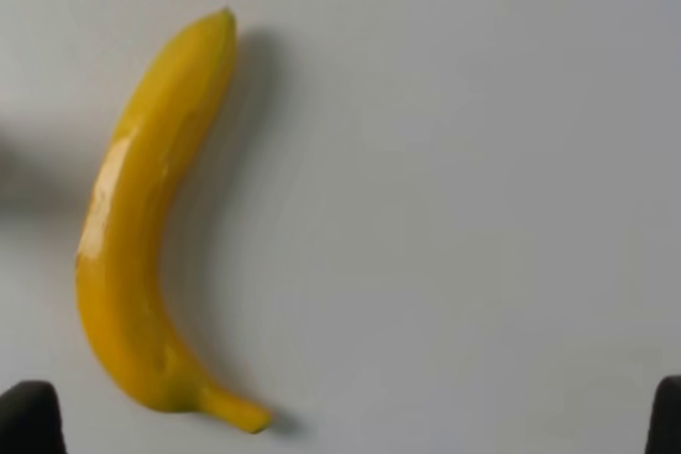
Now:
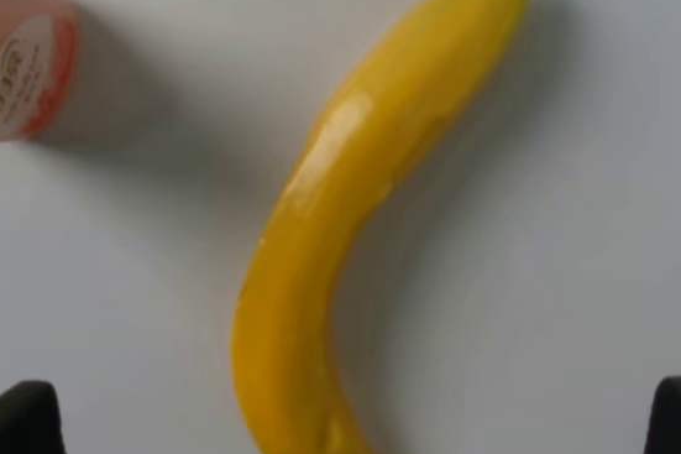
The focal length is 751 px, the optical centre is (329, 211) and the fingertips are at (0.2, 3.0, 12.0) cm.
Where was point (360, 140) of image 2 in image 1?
[138, 140]
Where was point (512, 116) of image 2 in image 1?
[256, 117]
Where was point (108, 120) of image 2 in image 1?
out of view
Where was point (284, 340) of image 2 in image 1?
[112, 287]
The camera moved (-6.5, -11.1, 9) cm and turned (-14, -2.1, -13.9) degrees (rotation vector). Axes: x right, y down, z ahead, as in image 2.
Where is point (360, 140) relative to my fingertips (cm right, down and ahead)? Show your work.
In image 1: (138, 140)
Lens distortion: small
With the camera's turn undone = (138, 140) rotated by (14, 2.1, 13.9) degrees = (203, -94)
Parallax in y = -94 - 140 = -234 px
Pixels from centre = -94 - 211 = -305 px
Depth = (focal length * move down - pixels from centre * move ahead) / parallax = (751 * (-11.1) - (-305) * 9) / (-234) = (-8336.1 - (-2745)) / (-234) = -5591.1 / (-234) = 23.9 cm
Right of the camera = (x - centre x) * depth / focal length = (360 - 329) * 23.9 / 751 = 1.0 cm
Down from the camera = (y - centre y) * depth / focal length = (140 - 211) * 23.9 / 751 = -2.3 cm
Offset = (right, down, depth) - fingertips = (1.0, -2.3, 23.9) - (0.2, 3.0, 12.0) = (0.8, -5.3, 11.9) cm
Between the fingers? no
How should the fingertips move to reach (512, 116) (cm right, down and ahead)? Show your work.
In image 1: (256, 117)
Lens distortion: small
With the camera's turn undone = (256, 117) rotated by (14, 2.1, 13.9) degrees = (329, -90)
Parallax in y = -90 - 116 = -206 px
Pixels from centre = -90 - 211 = -301 px
Depth = (focal length * move down - pixels from centre * move ahead) / parallax = (751 * (-11.1) - (-301) * 9) / (-206) = (-8336.1 - (-2709)) / (-206) = -5627.1 / (-206) = 27.3 cm
Right of the camera = (x - centre x) * depth / focal length = (512 - 329) * 27.3 / 751 = 6.7 cm
Down from the camera = (y - centre y) * depth / focal length = (116 - 211) * 27.3 / 751 = -3.5 cm
Offset = (right, down, depth) - fingertips = (6.7, -3.5, 27.3) - (0.2, 3.0, 12.0) = (6.5, -6.5, 15.3) cm
Between the fingers? no
